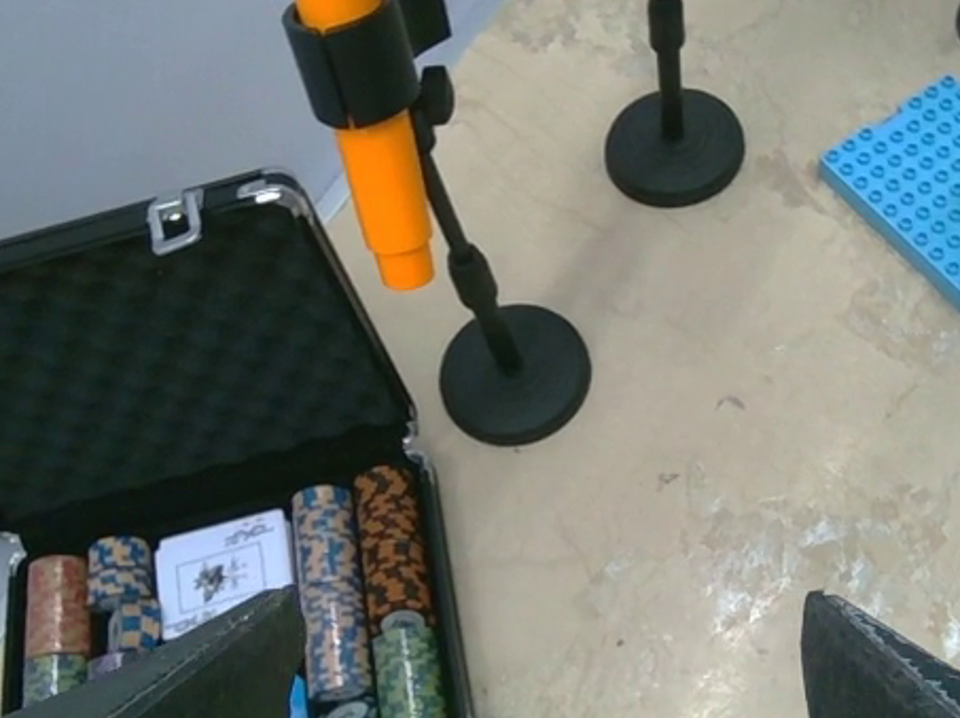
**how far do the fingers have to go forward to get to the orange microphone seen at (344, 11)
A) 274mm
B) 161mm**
A) 274mm

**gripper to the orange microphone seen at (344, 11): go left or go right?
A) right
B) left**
B) left

